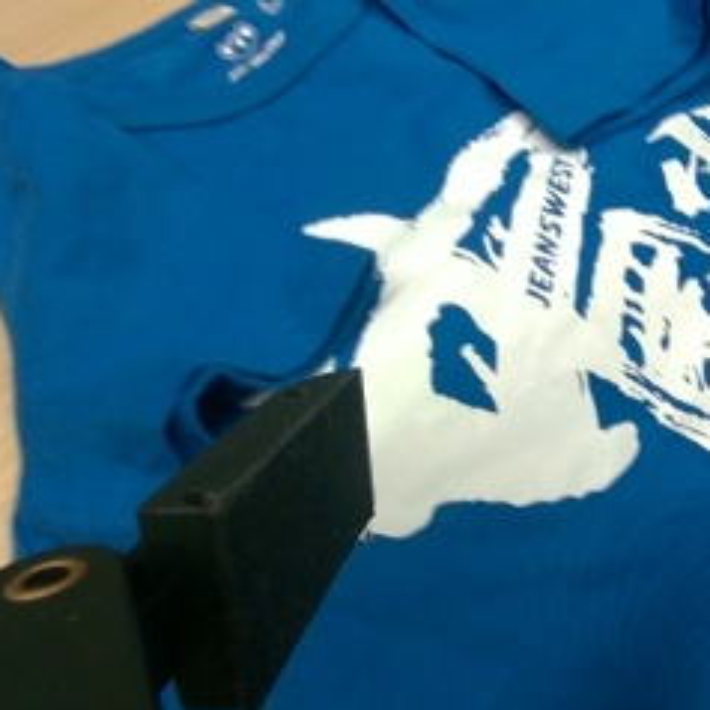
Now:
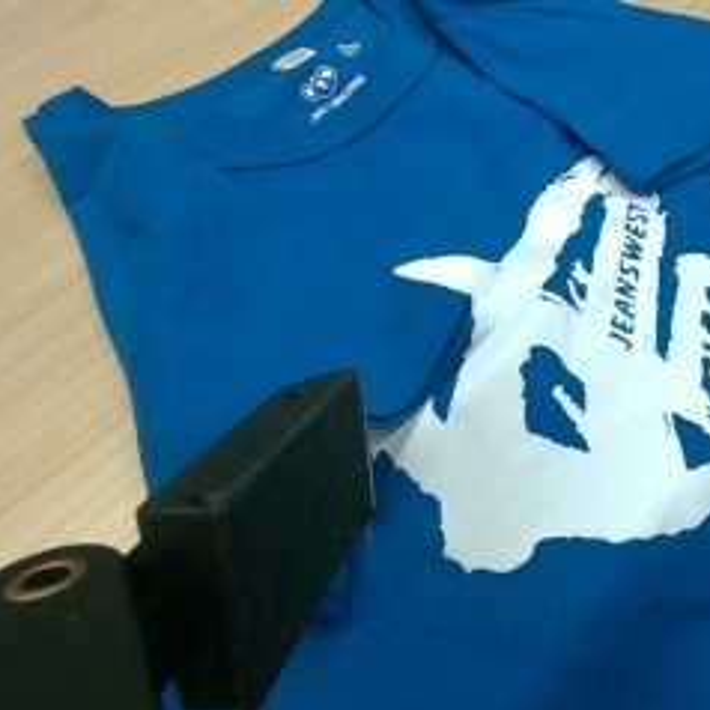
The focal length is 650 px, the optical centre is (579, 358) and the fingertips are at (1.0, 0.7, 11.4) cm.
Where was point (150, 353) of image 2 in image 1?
[35, 315]
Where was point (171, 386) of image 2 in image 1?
[53, 348]
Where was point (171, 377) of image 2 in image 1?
[53, 339]
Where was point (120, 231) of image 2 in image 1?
[14, 192]
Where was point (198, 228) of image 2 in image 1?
[92, 187]
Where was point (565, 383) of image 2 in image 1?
[475, 342]
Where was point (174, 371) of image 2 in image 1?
[57, 333]
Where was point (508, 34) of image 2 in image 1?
out of view
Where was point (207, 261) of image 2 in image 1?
[101, 221]
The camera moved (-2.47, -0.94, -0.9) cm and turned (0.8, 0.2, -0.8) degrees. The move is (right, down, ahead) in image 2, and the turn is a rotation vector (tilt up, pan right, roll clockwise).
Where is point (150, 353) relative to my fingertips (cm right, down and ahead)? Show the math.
Same point in image 1: (35, 315)
Lens distortion: small
Without the rotation = (35, 315) rotated by (-0.8, -0.2, 0.8) degrees = (32, 316)
Shift in x = 32 - 150 = -118 px
Pixels from centre = 32 - 579 = -547 px
Depth = (focal length * move right - pixels from centre * move ahead) / shift = (650 * (-2.47) - (-547) * (-0.9)) / (-118) = (-1605.5 - 492.3) / (-118) = -2097.8 / (-118) = 17.8 cm
Right of the camera: about -11.9 cm
Down from the camera: about -0.1 cm
Offset = (right, down, depth) - fingertips = (-11.9, -0.1, 17.8) - (1.0, 0.7, 11.4) = (-12.9, -0.8, 6.4) cm
Between the fingers? no
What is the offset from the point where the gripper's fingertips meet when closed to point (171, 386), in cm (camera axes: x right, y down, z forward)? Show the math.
Same point in image 1: (53, 348)
Lens distortion: small
Without the rotation = (53, 348) rotated by (-0.8, -0.2, 0.8) degrees = (49, 350)
Shift in x = 49 - 171 = -122 px
Pixels from centre = 49 - 579 = -530 px
Depth = (focal length * move right - pixels from centre * move ahead) / shift = (650 * (-2.47) - (-530) * (-0.9)) / (-122) = (-1605.5 - 477) / (-122) = -2082.5 / (-122) = 17.1 cm
Right of the camera = (x - centre x) * depth / focal length = (171 - 579) * 17.1 / 650 = -10.7 cm
Down from the camera = (y - centre y) * depth / focal length = (386 - 358) * 17.1 / 650 = 0.7 cm
Offset = (right, down, depth) - fingertips = (-10.7, 0.7, 17.1) - (1.0, 0.7, 11.4) = (-11.7, 0.0, 5.7) cm
Between the fingers? no
